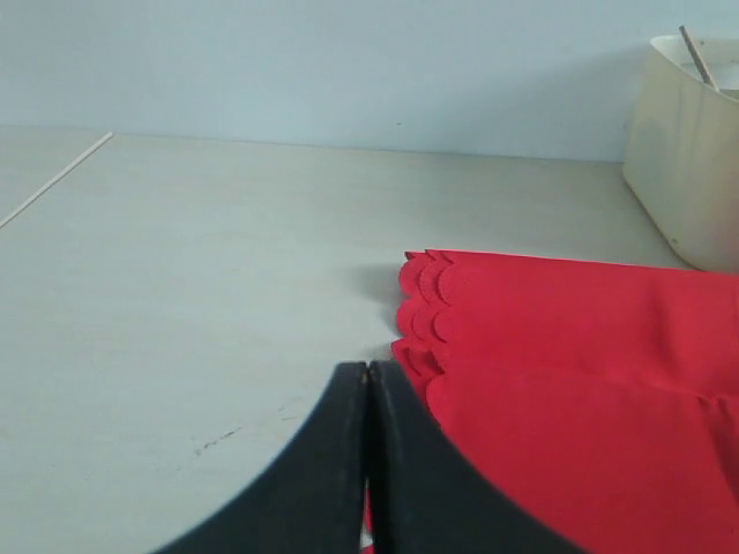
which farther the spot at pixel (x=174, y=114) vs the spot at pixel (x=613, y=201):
spot at pixel (x=174, y=114)
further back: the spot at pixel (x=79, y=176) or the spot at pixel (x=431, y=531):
spot at pixel (x=79, y=176)
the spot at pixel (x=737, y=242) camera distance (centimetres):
44.8
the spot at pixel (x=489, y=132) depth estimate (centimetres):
66.0
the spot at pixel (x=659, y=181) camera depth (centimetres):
52.1
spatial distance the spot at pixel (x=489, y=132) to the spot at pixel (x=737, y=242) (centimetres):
29.0
